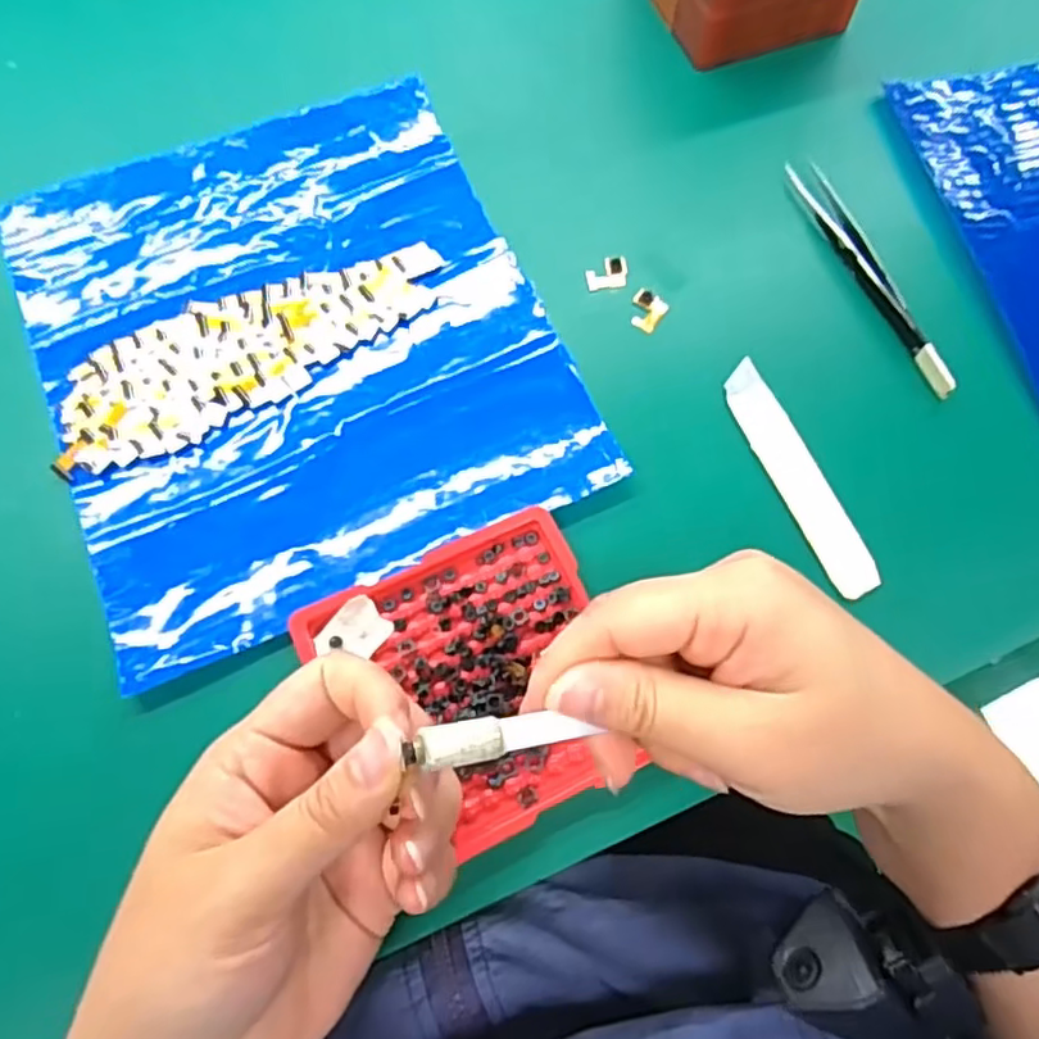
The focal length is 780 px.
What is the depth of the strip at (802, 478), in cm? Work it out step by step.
Edge pixels: (733, 370), (867, 594)
True size across the line of sight ≈ 10.4 cm
Size in the image = √((867 − 733)² + (594 − 370)²) = 261 px
Depth = focal length × true size / size in the image = 780 × 10.4 / 261 = 31.1 cm
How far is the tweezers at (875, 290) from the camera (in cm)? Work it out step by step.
Edge pixels: (792, 165), (946, 400)
True size across the line of sight ≈ 12.1 cm
Size in the image = √((946 − 792)² + (400 − 165)²) = 281 px
Depth = focal length × true size / size in the image = 780 × 12.1 / 281 = 33.6 cm
